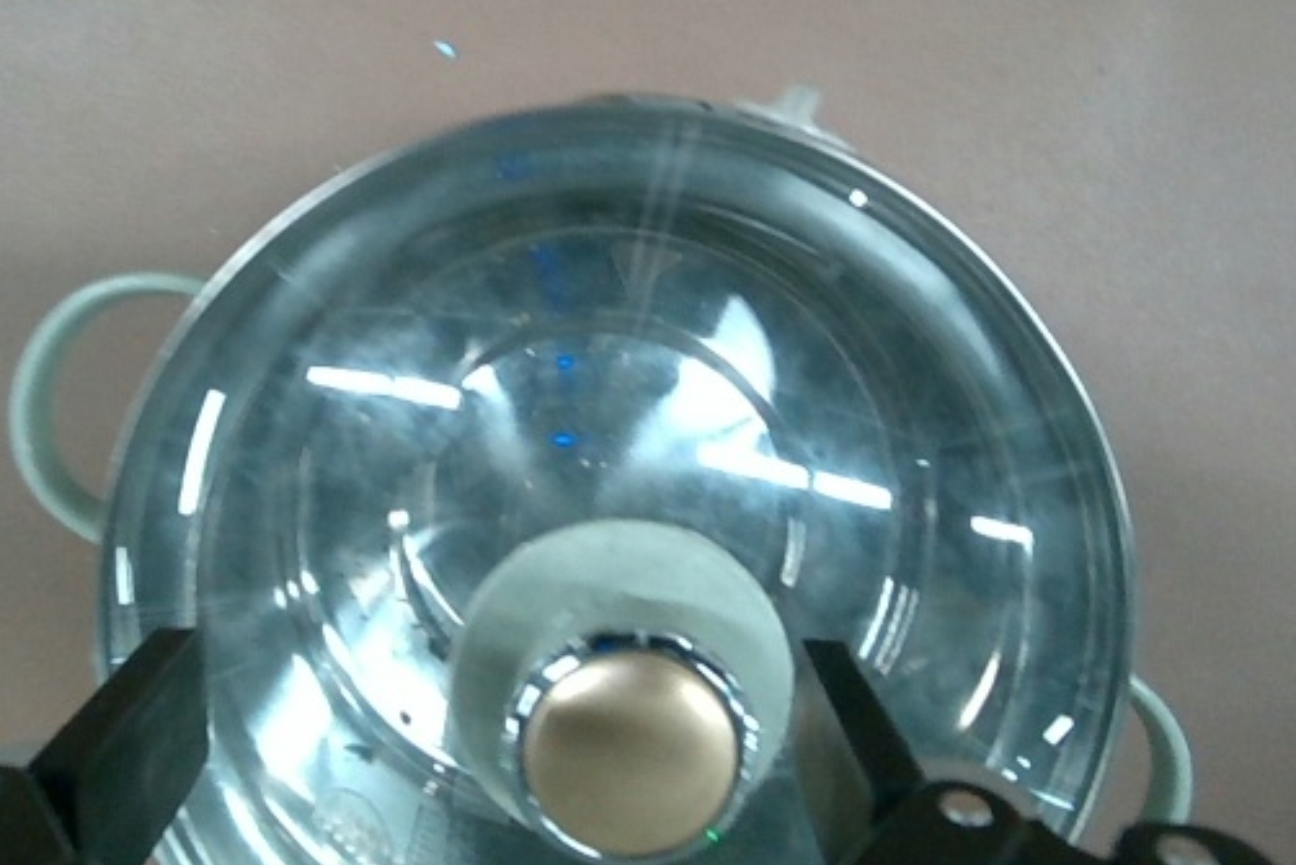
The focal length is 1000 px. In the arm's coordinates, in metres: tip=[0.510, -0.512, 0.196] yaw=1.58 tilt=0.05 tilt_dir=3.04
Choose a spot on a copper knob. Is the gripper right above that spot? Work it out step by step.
Copper knob: pixel (631, 742)
Where the gripper would land: (504, 681)
Offset right in the picture ≈ 0.021 m
Offset up in the picture ≈ -0.008 m
Picture right, in the arm's axes = (cos(yaw), sin(yaw)) = (cos(1.58), sin(1.58)) = (-0.009, 1.000)
Picture up, in the arm's axes = (-sin(yaw), cos(yaw)) = (-1.000, -0.009)
Move = offset right · picture right + offset up · picture up = 0.021 · (-0.009, 1.000) + (-0.008) · (-1.000, -0.009) = (0.008, 0.021) m
Target = tip + move = (0.510, -0.512) + (0.008, 0.021) = (0.518, -0.491) m
Length of the move = √(0.008² + 0.021²) = 0.022 m
Lined up (within 0.02 m)? 0.022 ≥ 0.02, so no
